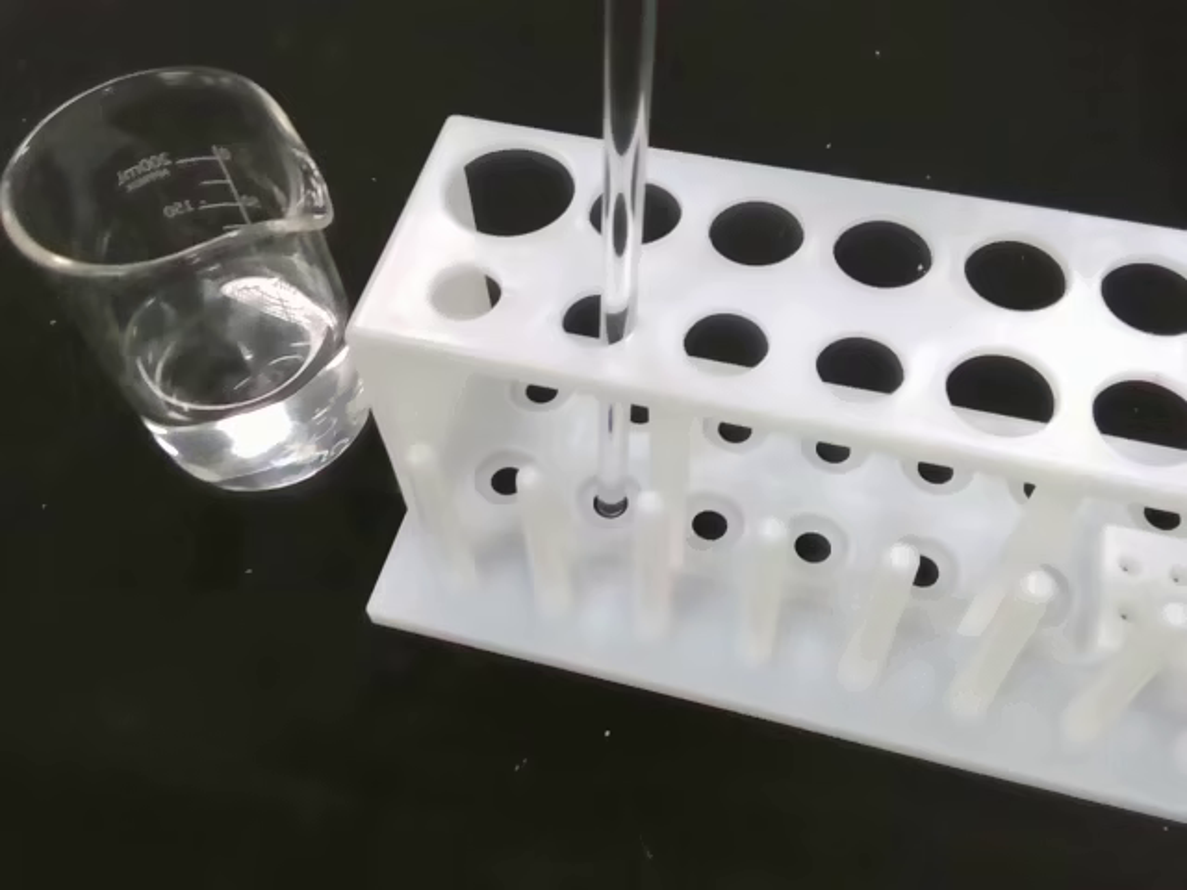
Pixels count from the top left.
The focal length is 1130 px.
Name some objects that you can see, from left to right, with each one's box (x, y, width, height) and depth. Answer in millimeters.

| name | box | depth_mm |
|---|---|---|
| clear glass beaker | [0, 69, 367, 421] | 313 |
| white plastic test tube rack | [349, 119, 838, 702] | 318 |
| clear glass rod | [594, 0, 63, 517] | 215 |

